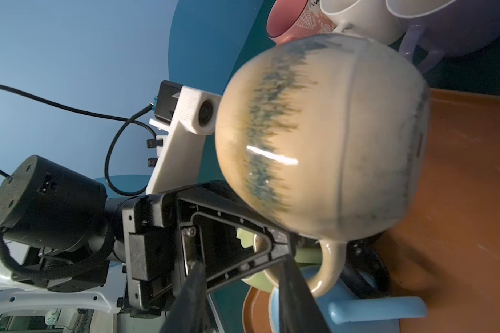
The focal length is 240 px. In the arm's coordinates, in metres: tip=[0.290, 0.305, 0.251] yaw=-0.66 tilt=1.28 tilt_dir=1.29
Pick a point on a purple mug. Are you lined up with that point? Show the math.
Purple mug: pixel (468, 5)
Going straight down, the gripper lands at: (430, 308)
Gap right in the picture ~ 0.129 m
Gap up in the picture ~ 0.201 m
Picture right, in the arm's axes = (cos(yaw), sin(yaw)) = (cos(-0.66), sin(-0.66)) = (0.790, -0.613)
Picture up, in the arm's axes = (-sin(yaw), cos(yaw)) = (0.613, 0.790)
Move = gap right * picture right + gap up * picture up = 0.129 * (0.790, -0.613) + 0.201 * (0.613, 0.790) = (0.225, 0.080) m
Goal = tip + move = (0.290, 0.305) + (0.225, 0.080) = (0.515, 0.385) m
Distance to move = sqrt(0.225**2 + 0.080**2) = 0.239 m
Lined up (within 0.02 m)? 0.239 >= 0.02, so no
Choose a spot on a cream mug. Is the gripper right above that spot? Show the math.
Cream mug: pixel (311, 117)
Going straight down, the gripper lands at: (430, 308)
Gap right in the picture ~ 0.048 m (measured in the arm's xy plane; from this camera angle, the point appears left of the landing spot)
Gap up in the picture ~ 0.045 m
Picture right, in the arm's axes = (cos(yaw), sin(yaw)) = (cos(-0.66), sin(-0.66)) = (0.790, -0.613)
Picture up, in the arm's axes = (-sin(yaw), cos(yaw)) = (0.613, 0.790)
Move = gap right * picture right + gap up * picture up = 0.048 * (0.790, -0.613) + 0.045 * (0.613, 0.790) = (0.066, 0.006) m
Goal = tip + move = (0.290, 0.305) + (0.066, 0.006) = (0.356, 0.311) m
Distance to move = sqrt(0.066**2 + 0.006**2) = 0.066 m
Lined up (within 0.02 m)? 0.066 >= 0.02, so no
